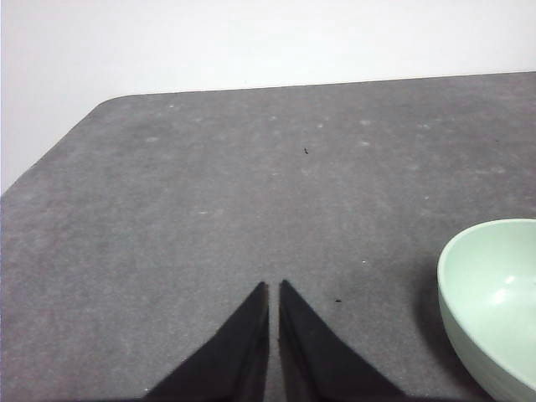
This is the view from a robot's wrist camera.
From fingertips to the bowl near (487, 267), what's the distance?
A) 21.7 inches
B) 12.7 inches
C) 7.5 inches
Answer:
C
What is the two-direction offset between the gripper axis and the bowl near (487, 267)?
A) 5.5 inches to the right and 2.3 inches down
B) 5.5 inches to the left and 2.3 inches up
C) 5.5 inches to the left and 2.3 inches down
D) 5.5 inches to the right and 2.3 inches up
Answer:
A
